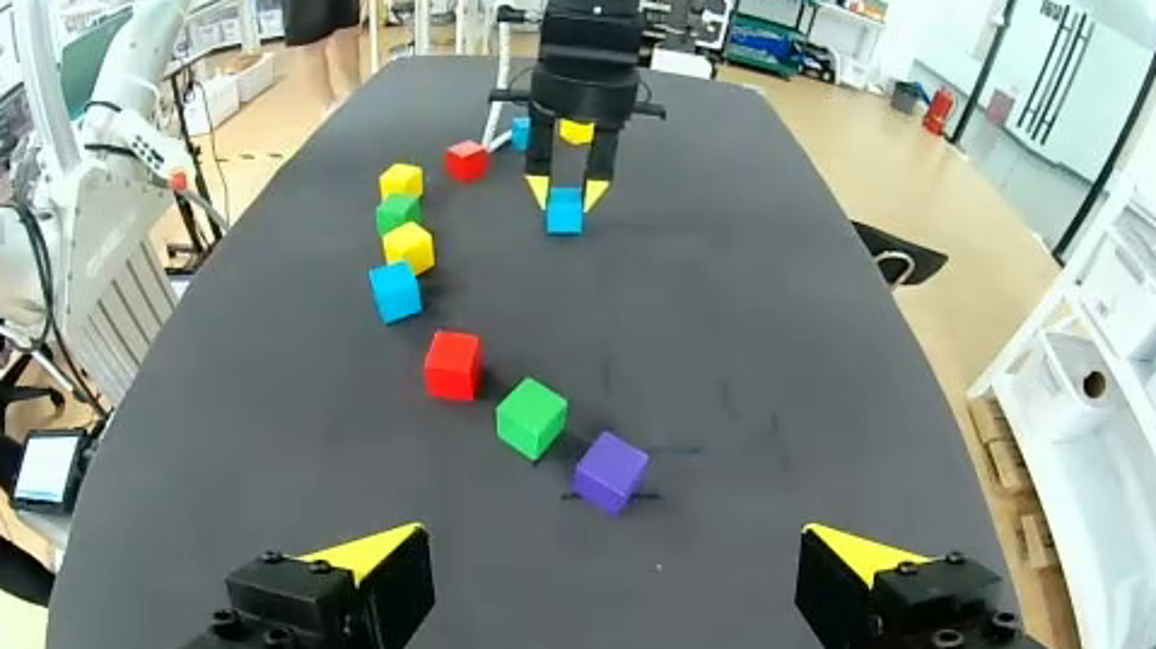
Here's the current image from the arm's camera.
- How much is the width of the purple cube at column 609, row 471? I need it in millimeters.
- 33 millimeters
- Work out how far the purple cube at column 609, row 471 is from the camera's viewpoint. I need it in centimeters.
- 26.3 centimeters
